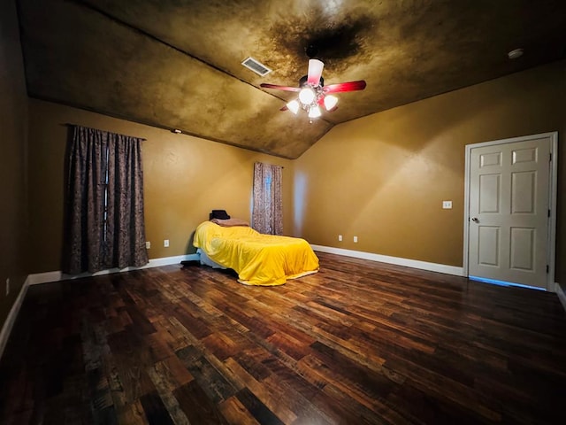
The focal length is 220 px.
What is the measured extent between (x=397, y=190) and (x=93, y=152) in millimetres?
5163

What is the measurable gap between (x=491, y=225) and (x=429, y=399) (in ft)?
10.7

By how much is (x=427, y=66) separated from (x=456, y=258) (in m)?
2.96

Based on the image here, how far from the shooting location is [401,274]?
3.67 meters

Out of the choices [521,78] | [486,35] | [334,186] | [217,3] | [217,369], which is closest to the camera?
[217,369]

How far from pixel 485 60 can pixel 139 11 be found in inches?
164

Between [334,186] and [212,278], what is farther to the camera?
[334,186]

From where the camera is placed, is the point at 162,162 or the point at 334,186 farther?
the point at 334,186

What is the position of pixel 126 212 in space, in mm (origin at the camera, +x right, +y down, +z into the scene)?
(-2546, -7, 3604)

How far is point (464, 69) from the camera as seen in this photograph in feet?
10.3

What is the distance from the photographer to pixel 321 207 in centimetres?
562

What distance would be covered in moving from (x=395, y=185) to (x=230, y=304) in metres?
3.68

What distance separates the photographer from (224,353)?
161 cm

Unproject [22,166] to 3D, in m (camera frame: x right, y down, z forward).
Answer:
(-2.98, -0.52, 2.54)

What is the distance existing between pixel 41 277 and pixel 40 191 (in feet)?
3.84

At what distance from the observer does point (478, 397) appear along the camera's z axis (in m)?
1.26

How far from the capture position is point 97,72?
2844 mm

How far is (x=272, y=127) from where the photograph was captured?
475 cm

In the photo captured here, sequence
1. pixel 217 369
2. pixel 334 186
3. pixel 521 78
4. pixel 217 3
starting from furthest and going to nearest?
pixel 334 186 > pixel 521 78 > pixel 217 3 > pixel 217 369

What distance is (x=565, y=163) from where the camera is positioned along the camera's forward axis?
2762 millimetres

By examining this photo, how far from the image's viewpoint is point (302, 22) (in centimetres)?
235

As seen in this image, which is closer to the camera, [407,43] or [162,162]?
[407,43]

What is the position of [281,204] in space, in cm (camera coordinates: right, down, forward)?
(-4, -23, 596)
